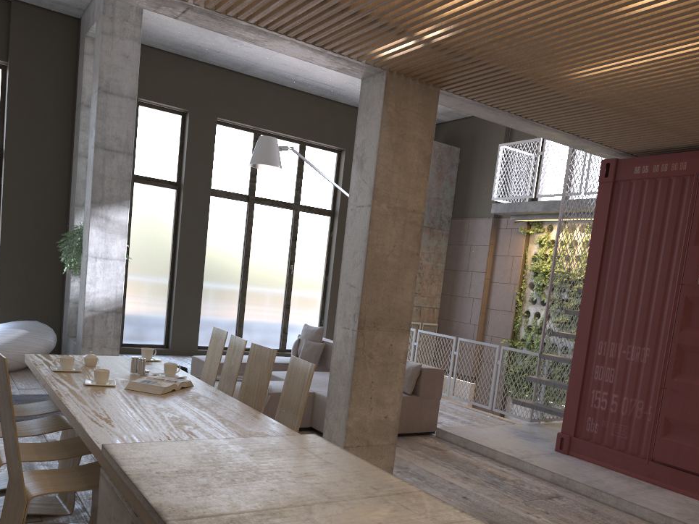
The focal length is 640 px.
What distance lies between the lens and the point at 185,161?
11397mm

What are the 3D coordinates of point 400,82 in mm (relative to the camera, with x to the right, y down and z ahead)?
(381, -1332, 5028)

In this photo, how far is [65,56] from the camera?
10040 mm

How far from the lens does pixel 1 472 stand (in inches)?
174

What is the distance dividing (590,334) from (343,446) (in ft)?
10.3

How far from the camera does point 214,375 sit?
4.93 meters

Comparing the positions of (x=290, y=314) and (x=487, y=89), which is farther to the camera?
(x=290, y=314)

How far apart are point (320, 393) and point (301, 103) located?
733 centimetres

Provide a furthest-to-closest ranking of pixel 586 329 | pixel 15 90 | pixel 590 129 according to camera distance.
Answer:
1. pixel 15 90
2. pixel 586 329
3. pixel 590 129

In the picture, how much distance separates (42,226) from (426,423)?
664 cm

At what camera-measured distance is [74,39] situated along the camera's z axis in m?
10.1

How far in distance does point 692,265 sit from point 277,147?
16.9ft

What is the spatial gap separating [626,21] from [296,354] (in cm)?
644

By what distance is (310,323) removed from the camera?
515 inches

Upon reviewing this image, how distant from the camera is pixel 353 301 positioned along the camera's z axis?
4.99 meters

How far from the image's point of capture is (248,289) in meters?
12.3

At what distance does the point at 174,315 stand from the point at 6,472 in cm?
696

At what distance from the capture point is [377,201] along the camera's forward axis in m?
4.96

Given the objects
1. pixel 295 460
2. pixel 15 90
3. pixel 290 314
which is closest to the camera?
pixel 295 460

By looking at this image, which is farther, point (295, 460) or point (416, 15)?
point (416, 15)

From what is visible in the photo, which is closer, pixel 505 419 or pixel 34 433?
pixel 34 433

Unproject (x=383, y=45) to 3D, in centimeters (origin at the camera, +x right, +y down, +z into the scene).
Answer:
(23, -142, 447)

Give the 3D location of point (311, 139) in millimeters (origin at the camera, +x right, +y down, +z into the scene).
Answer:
(-742, -2334, 12719)
